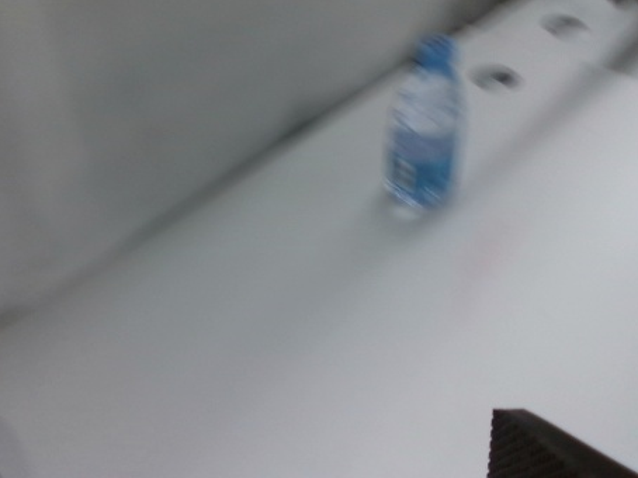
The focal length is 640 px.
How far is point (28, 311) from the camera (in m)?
0.557
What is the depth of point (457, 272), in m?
0.542
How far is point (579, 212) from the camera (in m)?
0.565
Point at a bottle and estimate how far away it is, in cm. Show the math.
Position in the image: (425, 120)
Endpoints: (390, 117), (461, 125)
Apparent size = sqrt((461 - 390)**2 + (125 - 117)**2) = 71 px
Physical size ~ 6.1 cm
Distance from the camera = focal length * physical size / apparent size = 640 * 6.1 / 71 = 55.0 cm
